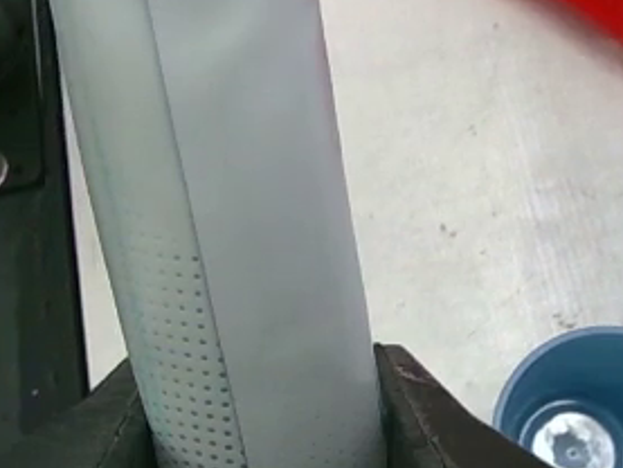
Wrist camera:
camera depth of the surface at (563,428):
45.1cm
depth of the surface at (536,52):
51.1cm
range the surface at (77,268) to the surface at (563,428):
28.9cm
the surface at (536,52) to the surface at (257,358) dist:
44.9cm
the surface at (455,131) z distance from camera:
50.7cm
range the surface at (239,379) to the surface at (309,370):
0.9cm
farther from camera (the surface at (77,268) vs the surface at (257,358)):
The surface at (77,268)
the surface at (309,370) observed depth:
10.3cm
